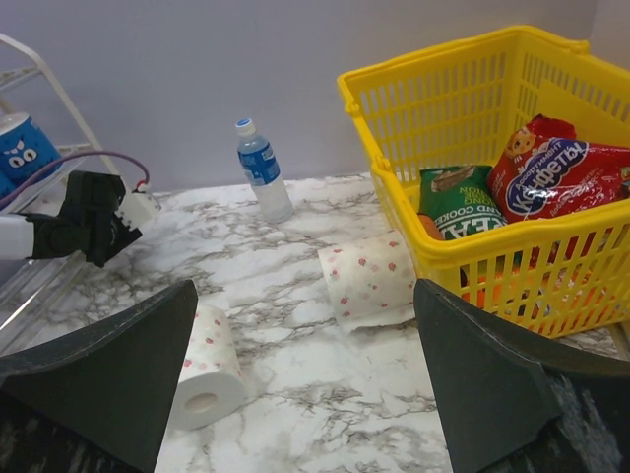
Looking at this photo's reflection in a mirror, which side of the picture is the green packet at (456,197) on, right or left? left
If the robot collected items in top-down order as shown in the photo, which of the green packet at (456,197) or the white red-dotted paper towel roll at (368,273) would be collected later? the white red-dotted paper towel roll
